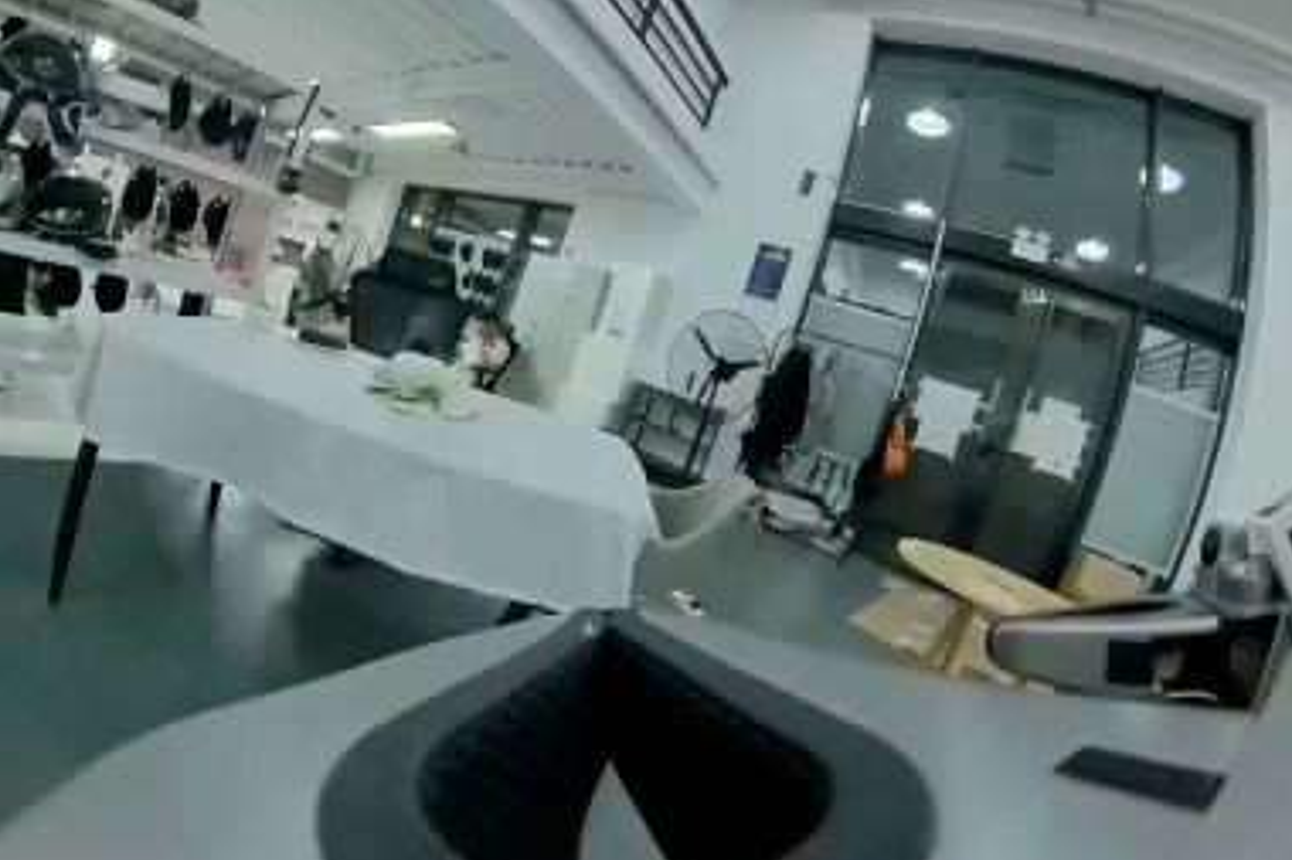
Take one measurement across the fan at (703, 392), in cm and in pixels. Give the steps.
Physical size ≈ 68.5 cm
Edge pixels: (671, 392), (756, 392)
Apparent size = 756 − 671 = 85 px
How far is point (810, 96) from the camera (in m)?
3.99
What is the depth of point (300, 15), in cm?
299.1
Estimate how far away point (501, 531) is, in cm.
78.6
